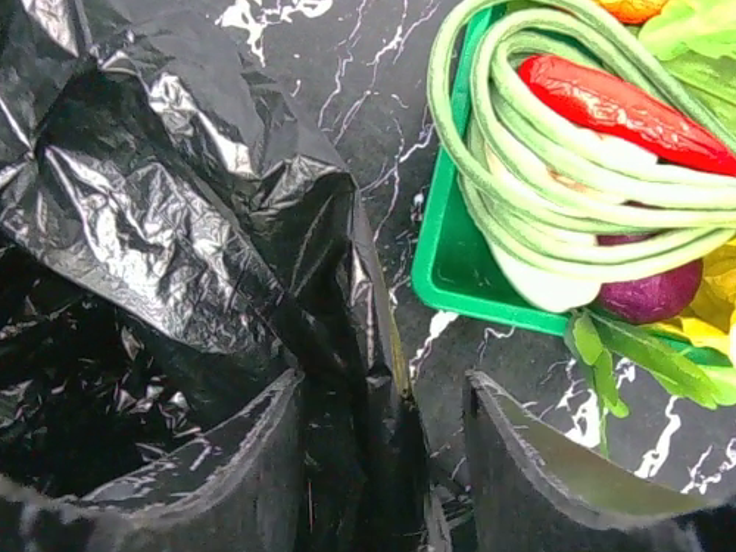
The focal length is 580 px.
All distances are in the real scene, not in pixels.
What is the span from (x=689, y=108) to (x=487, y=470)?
32.2cm

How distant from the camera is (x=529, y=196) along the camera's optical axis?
31.4cm

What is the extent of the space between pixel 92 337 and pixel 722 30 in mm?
394

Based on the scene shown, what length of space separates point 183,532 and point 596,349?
0.27 m

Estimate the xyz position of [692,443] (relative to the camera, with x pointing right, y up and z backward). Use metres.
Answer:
(0.229, -0.118, -0.388)

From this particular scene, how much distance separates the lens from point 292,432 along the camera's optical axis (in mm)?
127

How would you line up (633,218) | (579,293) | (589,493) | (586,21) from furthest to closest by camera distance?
(586,21) > (579,293) > (633,218) > (589,493)

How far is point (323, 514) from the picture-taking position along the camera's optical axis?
159 mm

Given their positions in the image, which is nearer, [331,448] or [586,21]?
[331,448]

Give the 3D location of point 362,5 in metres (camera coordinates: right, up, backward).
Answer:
(-0.003, 0.184, -0.403)

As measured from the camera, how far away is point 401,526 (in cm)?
15.2

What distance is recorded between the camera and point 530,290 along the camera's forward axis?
1.090ft

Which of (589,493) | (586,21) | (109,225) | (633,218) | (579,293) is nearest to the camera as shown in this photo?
(589,493)

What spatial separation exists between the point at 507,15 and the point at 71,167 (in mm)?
291

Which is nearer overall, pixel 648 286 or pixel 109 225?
pixel 109 225

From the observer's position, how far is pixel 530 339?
0.39 m

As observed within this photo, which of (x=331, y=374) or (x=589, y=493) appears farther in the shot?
(x=331, y=374)

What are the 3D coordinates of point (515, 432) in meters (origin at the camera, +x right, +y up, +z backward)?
(0.026, -0.027, -0.099)

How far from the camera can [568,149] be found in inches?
11.91

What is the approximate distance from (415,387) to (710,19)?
0.29 meters

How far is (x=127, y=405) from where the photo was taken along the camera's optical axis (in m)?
0.31

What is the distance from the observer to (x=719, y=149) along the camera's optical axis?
1.057 feet

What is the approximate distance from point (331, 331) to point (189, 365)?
0.04m
